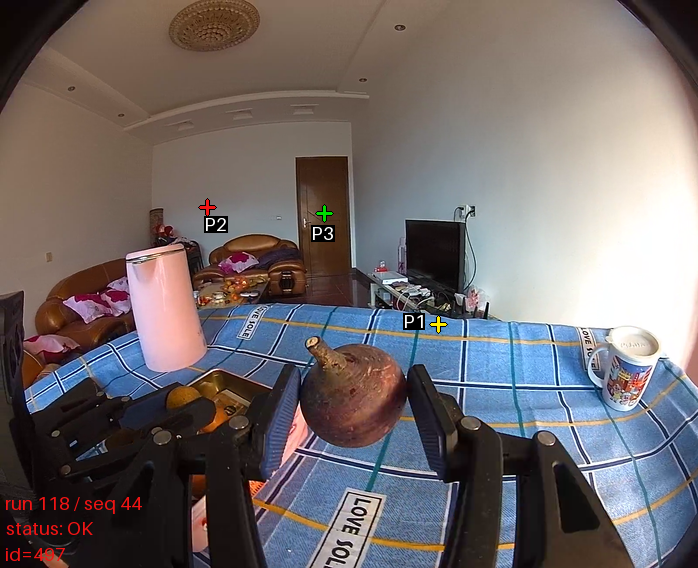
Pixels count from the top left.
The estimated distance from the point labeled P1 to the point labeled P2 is 4438 mm.
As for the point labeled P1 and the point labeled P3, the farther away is the point labeled P3.
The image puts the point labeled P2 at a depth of 3735 mm.
